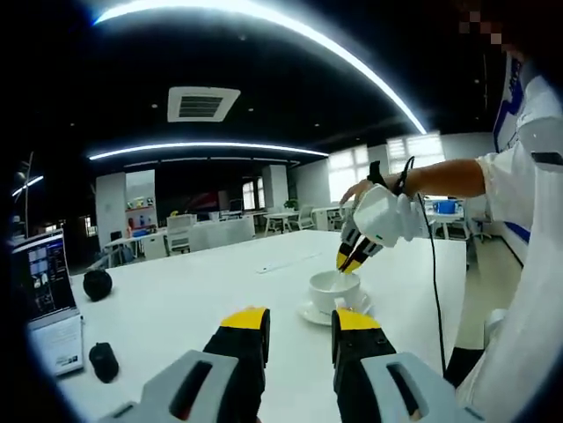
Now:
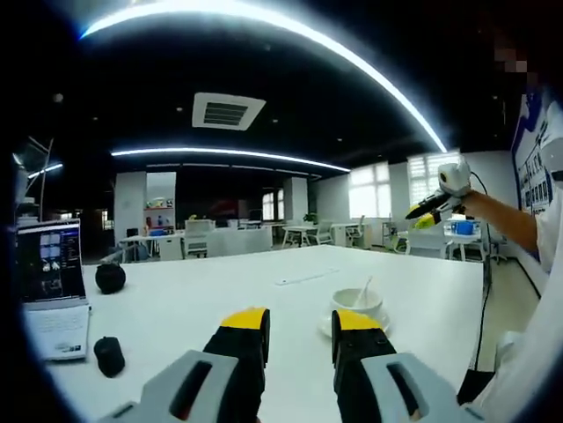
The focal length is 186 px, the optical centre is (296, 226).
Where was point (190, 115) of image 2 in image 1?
[165, 111]
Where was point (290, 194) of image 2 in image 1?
[270, 182]
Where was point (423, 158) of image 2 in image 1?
[402, 140]
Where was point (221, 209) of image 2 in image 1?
[201, 202]
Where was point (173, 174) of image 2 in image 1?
[152, 171]
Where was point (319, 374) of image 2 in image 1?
[305, 359]
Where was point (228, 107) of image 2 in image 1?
[203, 99]
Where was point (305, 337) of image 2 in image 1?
[289, 323]
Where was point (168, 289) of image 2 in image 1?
[155, 288]
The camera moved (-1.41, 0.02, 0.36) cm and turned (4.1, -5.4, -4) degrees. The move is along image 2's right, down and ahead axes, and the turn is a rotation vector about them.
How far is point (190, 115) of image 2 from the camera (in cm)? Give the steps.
Same point in image 1: (165, 111)
Lens distortion: too large to triangulate
Depth by eye ≈ 210.5 cm
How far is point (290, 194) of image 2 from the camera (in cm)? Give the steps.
Same point in image 1: (270, 182)
Lens distortion: small
With the camera's turn undone = (270, 182) rotated by (-4.1, 5.4, 4) degrees = (291, 195)
Shift in x = 291 − 290 = 1 px, too small to triangulate
Depth by eye ≈ 596.8 cm
